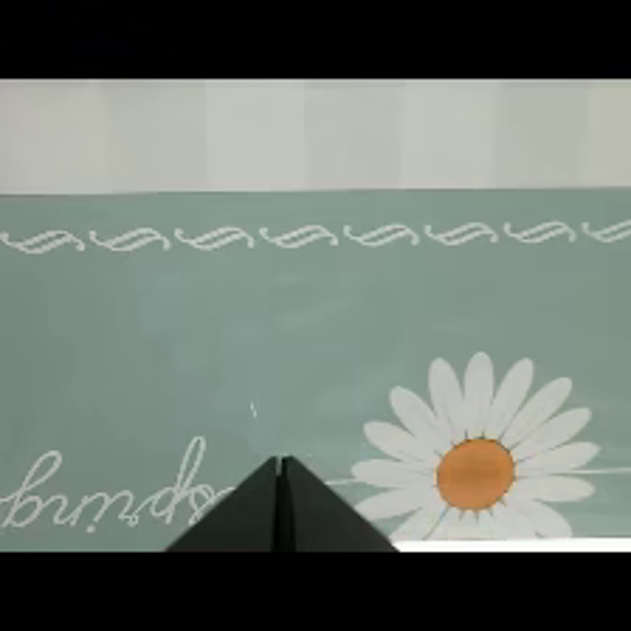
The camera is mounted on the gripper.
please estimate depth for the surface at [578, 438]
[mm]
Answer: approximately 315 mm
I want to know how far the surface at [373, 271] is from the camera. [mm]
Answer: approximately 287 mm
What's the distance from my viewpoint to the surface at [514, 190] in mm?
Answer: approximately 281 mm
